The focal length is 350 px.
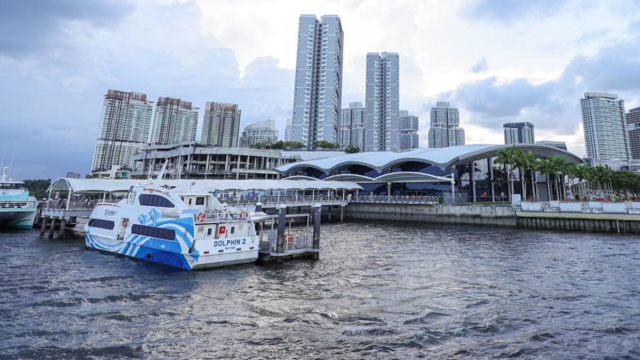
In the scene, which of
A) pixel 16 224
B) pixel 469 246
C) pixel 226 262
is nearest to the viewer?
pixel 226 262

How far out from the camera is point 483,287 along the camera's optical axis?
17.9 meters

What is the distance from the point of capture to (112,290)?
15719 millimetres

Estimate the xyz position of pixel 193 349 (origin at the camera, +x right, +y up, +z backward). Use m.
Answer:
(-3.78, -5.08, -10.16)

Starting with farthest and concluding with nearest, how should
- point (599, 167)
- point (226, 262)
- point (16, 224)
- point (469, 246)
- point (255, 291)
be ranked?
1. point (599, 167)
2. point (16, 224)
3. point (469, 246)
4. point (226, 262)
5. point (255, 291)

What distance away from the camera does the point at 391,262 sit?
23803mm

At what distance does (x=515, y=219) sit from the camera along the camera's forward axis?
158 ft

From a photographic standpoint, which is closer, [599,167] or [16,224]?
[16,224]

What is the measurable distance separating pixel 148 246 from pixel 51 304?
25.2 ft

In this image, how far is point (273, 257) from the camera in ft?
74.4

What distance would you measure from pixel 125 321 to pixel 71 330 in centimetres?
160

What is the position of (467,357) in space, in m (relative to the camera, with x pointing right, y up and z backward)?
(4.28, -5.19, -10.30)

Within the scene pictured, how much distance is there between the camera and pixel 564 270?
2191 centimetres

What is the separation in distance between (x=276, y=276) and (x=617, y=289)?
1725cm

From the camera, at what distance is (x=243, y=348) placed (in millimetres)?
10360

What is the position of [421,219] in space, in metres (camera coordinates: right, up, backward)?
(15.59, -6.15, -54.51)

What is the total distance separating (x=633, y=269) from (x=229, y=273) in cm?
2478

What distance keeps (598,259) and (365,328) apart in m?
22.5

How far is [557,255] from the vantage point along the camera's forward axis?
27.0m

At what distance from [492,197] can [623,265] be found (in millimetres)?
51158

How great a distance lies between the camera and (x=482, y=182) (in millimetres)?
72487

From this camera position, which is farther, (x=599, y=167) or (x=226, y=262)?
(x=599, y=167)

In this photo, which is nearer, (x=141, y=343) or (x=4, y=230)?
(x=141, y=343)
